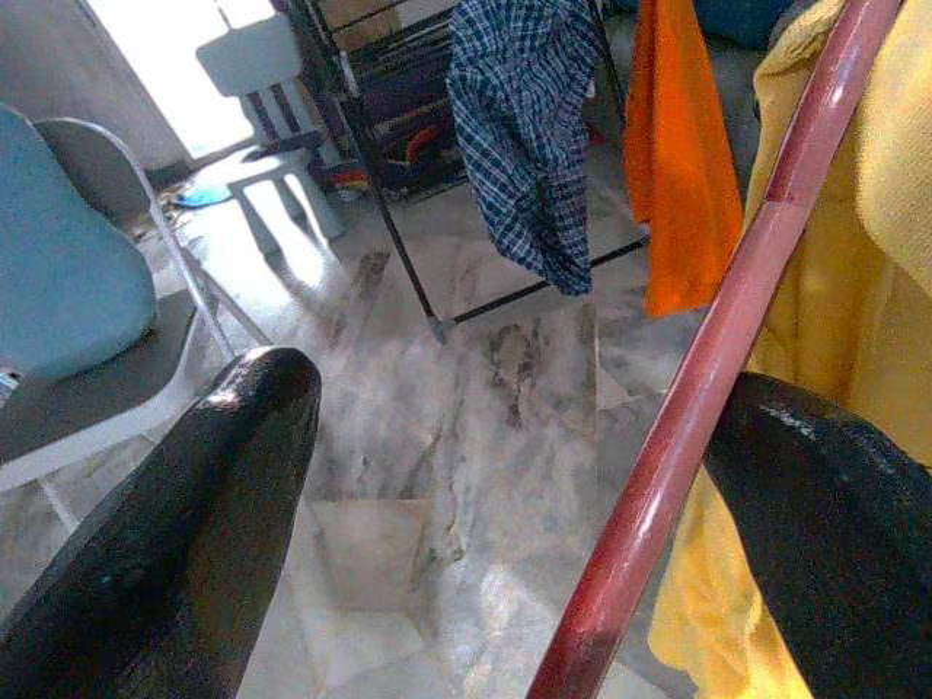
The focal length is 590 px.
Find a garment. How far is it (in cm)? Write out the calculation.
Pixel: (522, 66)
Edges: (458, 143), (584, 147)
Size in the image = √((584 − 458)² + (147 − 143)²) = 126 px
True size ≈ 16.2 cm
Depth = focal length × true size / size in the image = 590 × 16.2 / 126 = 75.9 cm
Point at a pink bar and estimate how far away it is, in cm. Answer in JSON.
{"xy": [632, 539], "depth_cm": 8.1}
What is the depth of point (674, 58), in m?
0.688
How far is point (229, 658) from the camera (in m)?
0.069
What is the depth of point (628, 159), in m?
0.879
